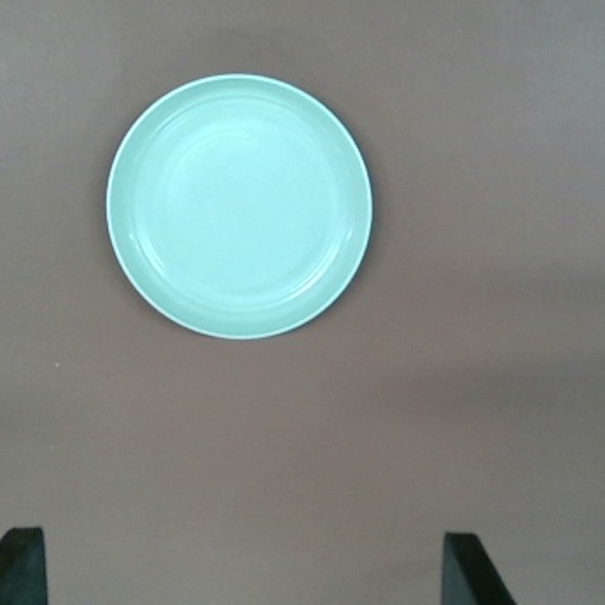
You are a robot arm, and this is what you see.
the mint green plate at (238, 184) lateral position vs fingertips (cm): 2.9 to the left
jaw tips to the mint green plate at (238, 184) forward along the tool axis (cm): 37.5
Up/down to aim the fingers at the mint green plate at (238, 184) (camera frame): up
